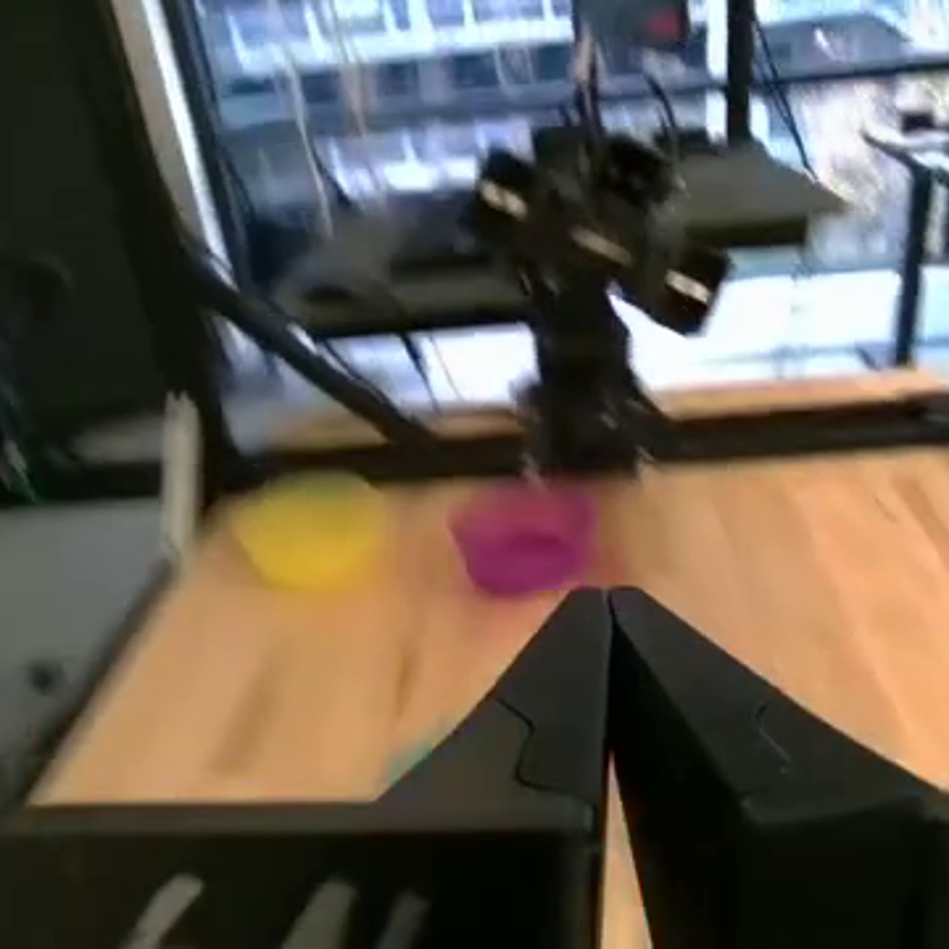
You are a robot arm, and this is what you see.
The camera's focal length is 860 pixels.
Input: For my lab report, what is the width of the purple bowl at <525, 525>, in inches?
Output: Roughly 4.3 inches.
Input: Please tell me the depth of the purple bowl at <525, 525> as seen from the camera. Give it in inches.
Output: Approximately 28.5 inches.
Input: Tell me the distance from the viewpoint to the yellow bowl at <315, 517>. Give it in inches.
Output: Somewhere near 30.2 inches.
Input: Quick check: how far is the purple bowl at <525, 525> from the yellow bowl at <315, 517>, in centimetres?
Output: Just about 19.4 centimetres.
